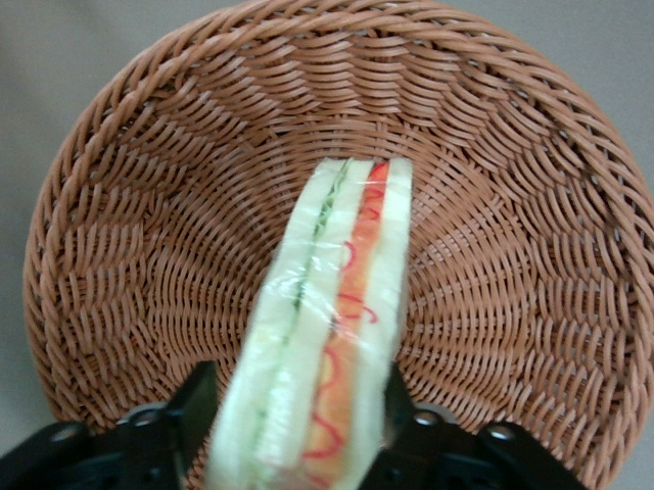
Question: Depth estimate for the point at column 148, row 45, please. Use mm.
Answer: about 214 mm

Question: Depth estimate for the point at column 390, row 263, please. Use mm.
Answer: about 156 mm

Question: Depth estimate for the point at column 54, row 191, please. Use mm.
Answer: about 176 mm

Question: Depth estimate for the point at column 420, row 197, please. Use mm.
Answer: about 205 mm

Question: Depth estimate for the point at column 98, row 175, please. Use mm.
Answer: about 182 mm

Question: Depth estimate for the point at column 413, row 95, please. Use mm.
Answer: about 181 mm

Question: Say the depth of the point at column 527, row 68. Use mm.
Answer: about 149 mm

Question: I'd like to know the distance between the point at column 390, row 263 and the point at column 98, row 175. Use mm.
Answer: about 139 mm

